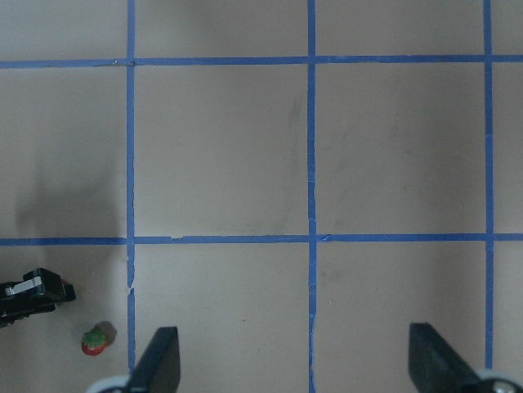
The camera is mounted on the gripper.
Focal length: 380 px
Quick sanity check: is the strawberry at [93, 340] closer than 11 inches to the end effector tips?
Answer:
no
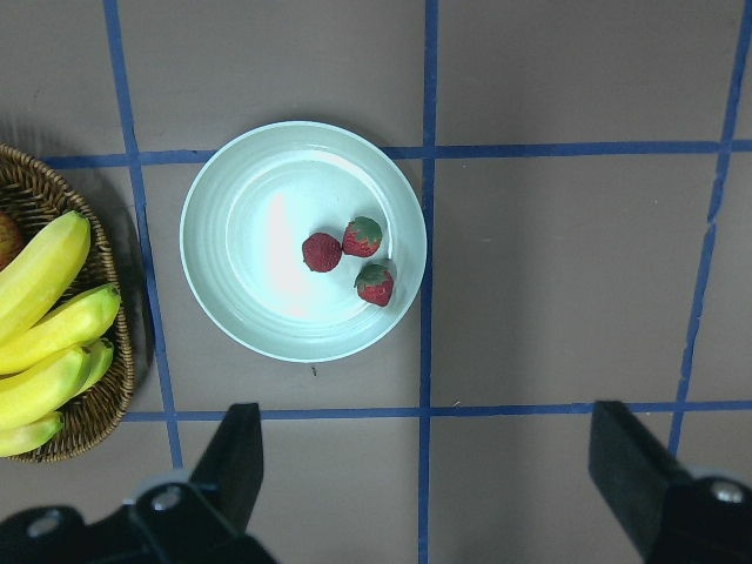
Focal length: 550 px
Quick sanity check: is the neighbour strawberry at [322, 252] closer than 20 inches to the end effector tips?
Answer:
yes
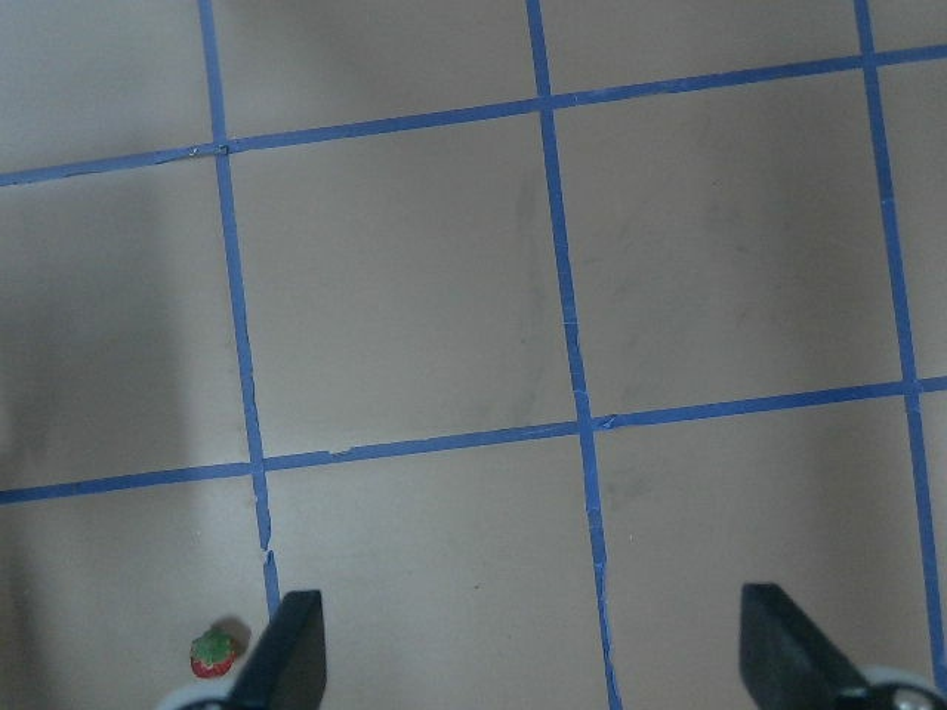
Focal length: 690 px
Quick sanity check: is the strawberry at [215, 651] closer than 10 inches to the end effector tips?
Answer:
no
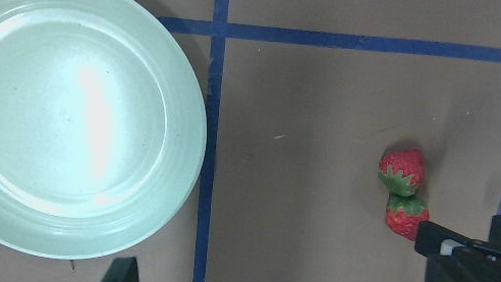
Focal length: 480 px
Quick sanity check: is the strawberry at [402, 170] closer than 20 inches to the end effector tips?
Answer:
yes
